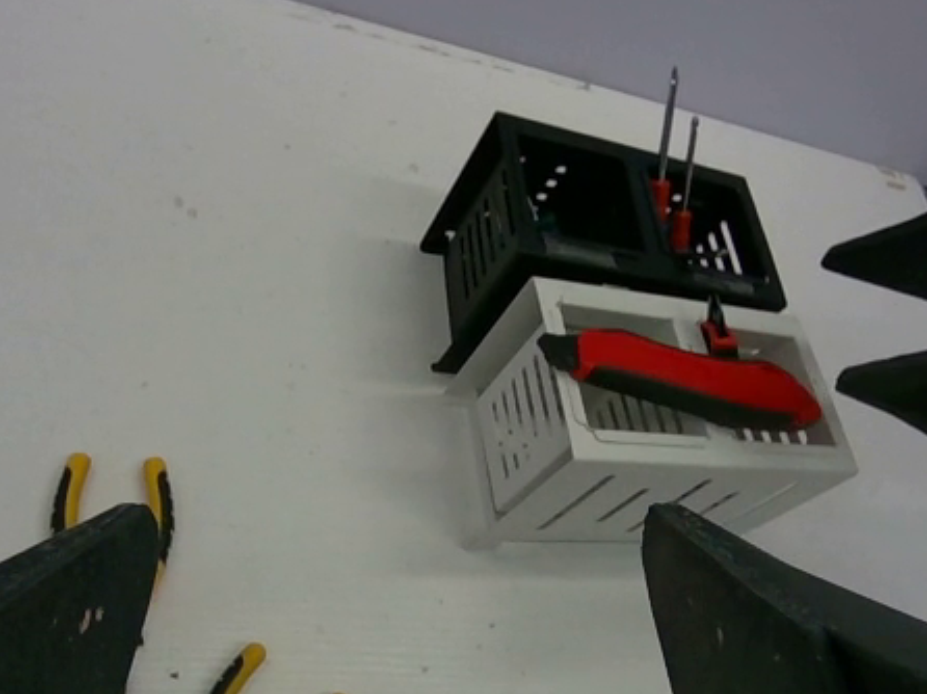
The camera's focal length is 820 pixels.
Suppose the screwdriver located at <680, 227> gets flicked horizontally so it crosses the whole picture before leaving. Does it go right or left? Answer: left
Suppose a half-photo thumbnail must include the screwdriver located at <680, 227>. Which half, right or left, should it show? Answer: right
